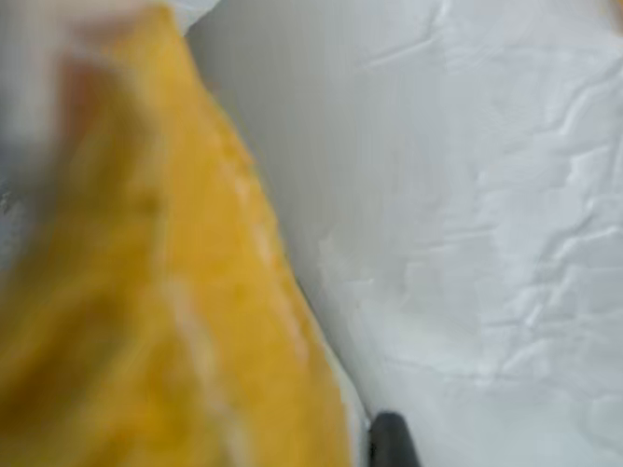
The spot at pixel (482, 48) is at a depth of 11.2 cm.
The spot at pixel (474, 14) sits 11.1 cm from the camera.
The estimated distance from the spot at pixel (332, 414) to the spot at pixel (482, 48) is 7.4 cm.
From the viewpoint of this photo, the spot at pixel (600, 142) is 10.9 cm away.
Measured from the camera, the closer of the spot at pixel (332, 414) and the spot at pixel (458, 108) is the spot at pixel (332, 414).
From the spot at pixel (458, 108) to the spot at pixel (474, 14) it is 1.8 cm.
